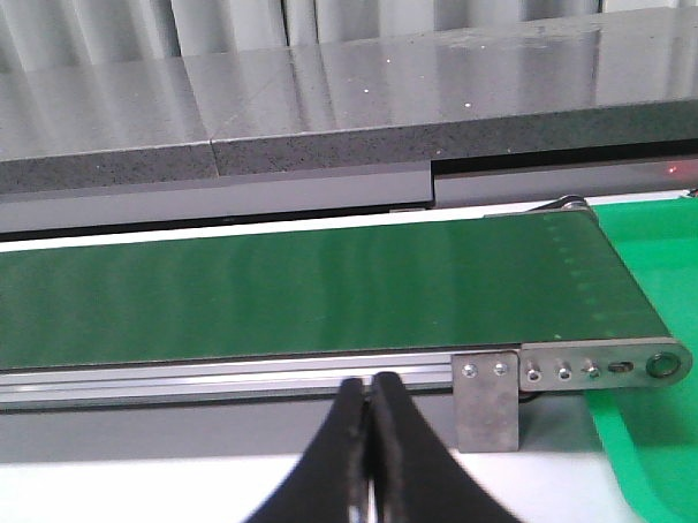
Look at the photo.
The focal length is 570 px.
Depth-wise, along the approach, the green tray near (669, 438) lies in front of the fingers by 160 millimetres.
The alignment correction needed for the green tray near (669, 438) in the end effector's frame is 161 millimetres to the right and 127 millimetres down.
